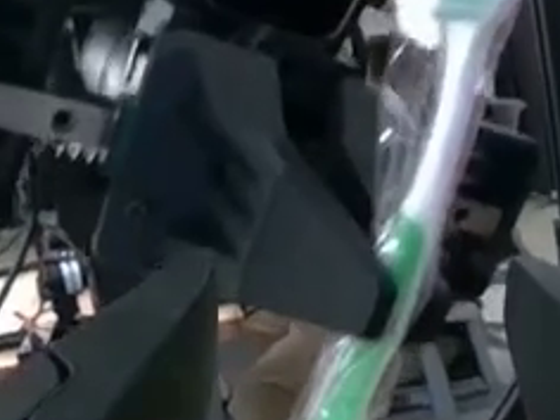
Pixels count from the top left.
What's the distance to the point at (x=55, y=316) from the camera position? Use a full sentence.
The point at (x=55, y=316) has a depth from the camera of 171.0 cm.
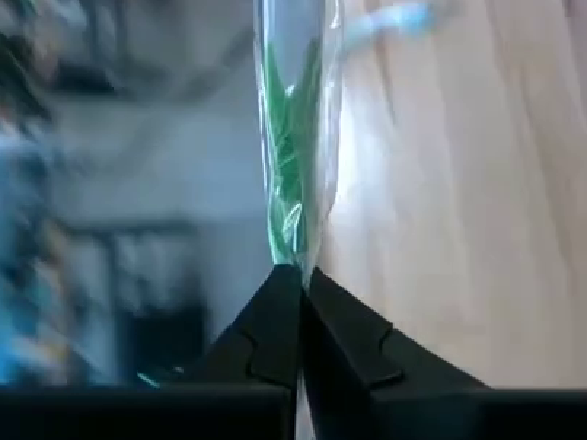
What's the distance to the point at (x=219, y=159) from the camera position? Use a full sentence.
The point at (x=219, y=159) has a depth from the camera of 284.2 cm.
